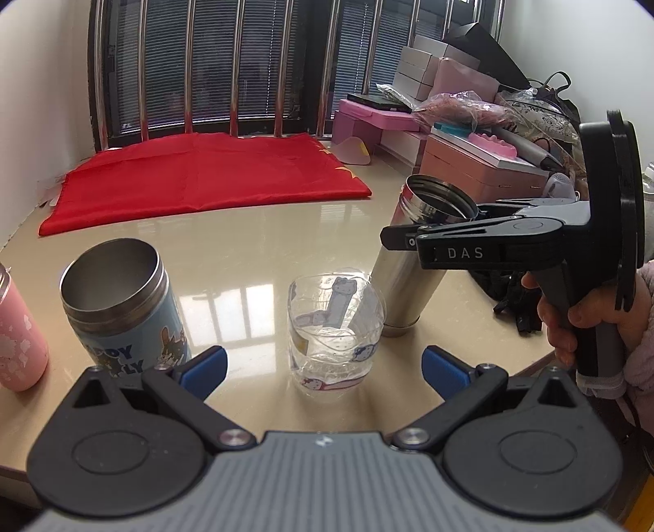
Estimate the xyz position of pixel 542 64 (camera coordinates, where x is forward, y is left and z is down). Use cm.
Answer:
(72.5, -82.5, -79.0)

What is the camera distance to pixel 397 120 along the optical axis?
0.654 meters

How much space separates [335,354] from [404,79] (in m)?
0.860

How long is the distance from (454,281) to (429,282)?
0.147 meters

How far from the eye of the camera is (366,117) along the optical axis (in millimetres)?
701

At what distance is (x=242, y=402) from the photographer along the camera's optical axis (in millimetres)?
227

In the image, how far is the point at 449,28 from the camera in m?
0.727

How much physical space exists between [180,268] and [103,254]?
17.0 cm

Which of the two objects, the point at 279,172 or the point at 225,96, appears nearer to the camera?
the point at 279,172

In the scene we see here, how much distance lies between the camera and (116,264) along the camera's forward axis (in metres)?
0.189

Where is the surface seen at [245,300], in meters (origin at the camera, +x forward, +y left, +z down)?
(0.321, 0.086, 0.030)

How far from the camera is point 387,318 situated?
28.8cm

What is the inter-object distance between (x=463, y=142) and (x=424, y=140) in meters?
0.151

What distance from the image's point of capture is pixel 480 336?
0.309 m

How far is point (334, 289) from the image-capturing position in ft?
0.723

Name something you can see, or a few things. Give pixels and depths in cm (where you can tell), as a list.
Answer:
- pink tumbler (18,335)
- clear glass cup (332,332)
- red flag (196,180): 51.9 cm
- tall steel cup (413,253)
- blue cartoon tumbler (122,306): 14.4 cm

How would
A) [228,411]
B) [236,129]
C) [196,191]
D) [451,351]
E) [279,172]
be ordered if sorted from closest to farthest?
[228,411]
[451,351]
[196,191]
[279,172]
[236,129]

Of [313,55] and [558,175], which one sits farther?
[313,55]
